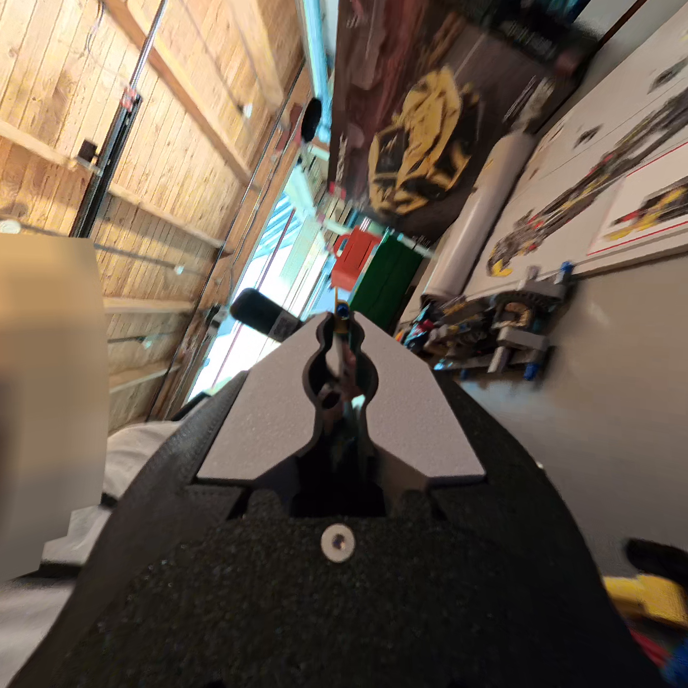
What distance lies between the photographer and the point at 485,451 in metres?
0.07

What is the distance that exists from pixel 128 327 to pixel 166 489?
5130 millimetres

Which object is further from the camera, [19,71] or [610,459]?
[19,71]

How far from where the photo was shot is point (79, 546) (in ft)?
0.97

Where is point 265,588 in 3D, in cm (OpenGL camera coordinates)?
(-1.2, -3.8, -4.4)

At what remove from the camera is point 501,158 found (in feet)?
1.00

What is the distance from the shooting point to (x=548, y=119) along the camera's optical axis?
12.55 inches

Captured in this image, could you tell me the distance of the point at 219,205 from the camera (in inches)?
187.94

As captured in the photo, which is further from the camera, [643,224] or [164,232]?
[164,232]

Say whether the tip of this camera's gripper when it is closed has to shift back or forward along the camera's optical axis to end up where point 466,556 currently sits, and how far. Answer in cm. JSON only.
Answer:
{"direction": "back", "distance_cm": 10.4}

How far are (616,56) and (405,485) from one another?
384 millimetres

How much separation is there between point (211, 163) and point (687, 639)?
17.232 feet

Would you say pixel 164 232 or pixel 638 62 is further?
pixel 164 232

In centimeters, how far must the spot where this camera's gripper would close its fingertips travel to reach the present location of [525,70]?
34.3

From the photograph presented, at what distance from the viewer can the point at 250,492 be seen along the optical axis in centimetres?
6.2

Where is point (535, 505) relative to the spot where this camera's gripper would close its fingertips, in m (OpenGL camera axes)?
(0.040, -0.048, 0.094)

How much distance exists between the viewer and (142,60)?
216.8 centimetres

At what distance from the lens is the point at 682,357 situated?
9.4 centimetres

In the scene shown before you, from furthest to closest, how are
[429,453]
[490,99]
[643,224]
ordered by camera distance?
[490,99], [643,224], [429,453]

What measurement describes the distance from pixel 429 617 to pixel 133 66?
4030 mm

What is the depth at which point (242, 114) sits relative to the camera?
425.5cm

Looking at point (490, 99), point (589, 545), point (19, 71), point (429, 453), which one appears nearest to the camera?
point (429, 453)

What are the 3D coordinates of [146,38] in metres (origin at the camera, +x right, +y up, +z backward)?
(-1.470, 2.274, -2.151)

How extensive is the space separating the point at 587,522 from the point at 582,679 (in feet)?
0.27

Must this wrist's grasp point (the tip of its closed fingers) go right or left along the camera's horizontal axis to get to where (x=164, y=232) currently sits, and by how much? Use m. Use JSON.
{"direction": "left", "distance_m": 2.484}

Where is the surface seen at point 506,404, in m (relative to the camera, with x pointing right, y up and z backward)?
(0.092, -0.034, -0.165)

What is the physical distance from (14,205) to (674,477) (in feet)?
11.91
